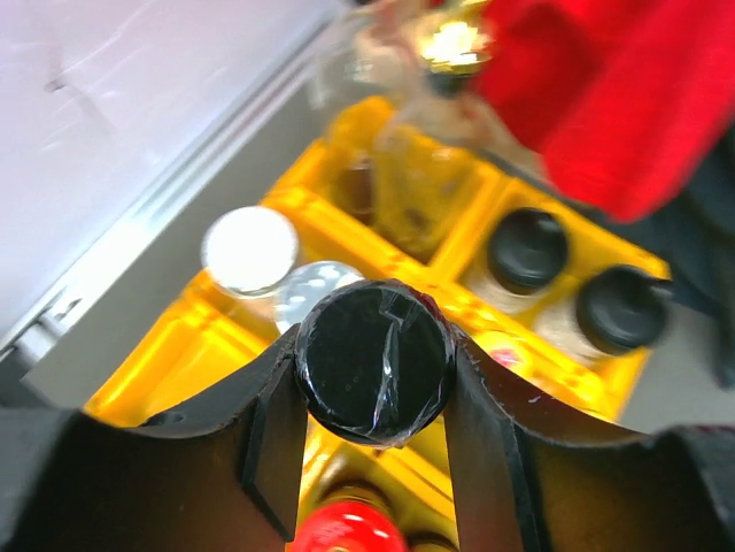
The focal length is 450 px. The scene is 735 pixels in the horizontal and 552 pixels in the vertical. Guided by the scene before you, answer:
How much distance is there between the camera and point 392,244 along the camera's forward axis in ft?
1.221

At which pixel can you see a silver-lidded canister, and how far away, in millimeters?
[249,248], 277 millimeters

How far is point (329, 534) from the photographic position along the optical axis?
0.240 metres

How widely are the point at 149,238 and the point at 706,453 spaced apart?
1.625ft

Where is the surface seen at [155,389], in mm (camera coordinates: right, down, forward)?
(-192, 99, 394)

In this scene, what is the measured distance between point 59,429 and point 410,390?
0.267 feet

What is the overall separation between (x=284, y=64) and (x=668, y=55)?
18.98 inches

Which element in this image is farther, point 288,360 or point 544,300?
point 544,300

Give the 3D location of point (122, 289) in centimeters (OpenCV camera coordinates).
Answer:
(-24.2, 1.2, 43.0)

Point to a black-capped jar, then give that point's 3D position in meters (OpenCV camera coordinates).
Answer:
(373,362), at (0.000, 0.021, 0.110)

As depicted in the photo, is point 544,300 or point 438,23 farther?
point 544,300

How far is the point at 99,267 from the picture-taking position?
0.464 meters

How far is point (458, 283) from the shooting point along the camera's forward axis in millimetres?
362

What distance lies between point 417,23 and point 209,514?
20.6 centimetres

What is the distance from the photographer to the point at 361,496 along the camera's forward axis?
0.997ft

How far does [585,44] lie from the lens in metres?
0.237

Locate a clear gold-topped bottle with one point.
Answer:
[450, 44]

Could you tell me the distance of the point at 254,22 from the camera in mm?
505

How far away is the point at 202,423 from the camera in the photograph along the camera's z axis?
0.233ft

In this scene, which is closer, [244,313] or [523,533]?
[523,533]
